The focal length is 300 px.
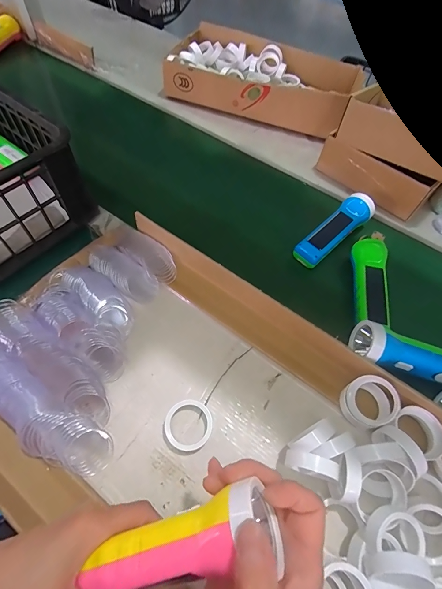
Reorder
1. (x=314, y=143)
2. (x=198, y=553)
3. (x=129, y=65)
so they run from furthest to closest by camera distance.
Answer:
(x=129, y=65), (x=314, y=143), (x=198, y=553)

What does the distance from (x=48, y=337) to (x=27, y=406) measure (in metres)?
0.08

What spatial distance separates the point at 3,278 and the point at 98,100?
53.9 centimetres

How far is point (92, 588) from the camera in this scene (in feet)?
0.65

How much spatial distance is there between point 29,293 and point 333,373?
15.89 inches

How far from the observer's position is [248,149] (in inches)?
25.21

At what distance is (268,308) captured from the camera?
39.9 cm

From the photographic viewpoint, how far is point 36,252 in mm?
450

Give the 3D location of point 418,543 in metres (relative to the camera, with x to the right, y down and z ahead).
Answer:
(0.184, 0.232, 0.284)

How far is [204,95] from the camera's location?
0.67 m

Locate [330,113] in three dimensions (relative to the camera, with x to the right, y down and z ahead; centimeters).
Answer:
(21.4, -35.4, 59.4)

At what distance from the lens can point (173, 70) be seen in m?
0.66

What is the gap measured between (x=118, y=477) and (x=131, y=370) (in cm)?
11.5

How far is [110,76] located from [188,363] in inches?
29.79

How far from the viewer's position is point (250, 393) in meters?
0.38

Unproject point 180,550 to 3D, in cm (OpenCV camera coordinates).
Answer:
(-2.5, 15.8, 18.8)

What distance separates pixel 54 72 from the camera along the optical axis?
0.75 metres

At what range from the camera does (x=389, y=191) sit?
543 millimetres

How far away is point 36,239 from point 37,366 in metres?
0.21

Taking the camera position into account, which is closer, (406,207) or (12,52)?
(406,207)

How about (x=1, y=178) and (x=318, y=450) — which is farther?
(x=1, y=178)

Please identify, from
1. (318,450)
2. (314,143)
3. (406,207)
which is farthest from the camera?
(314,143)
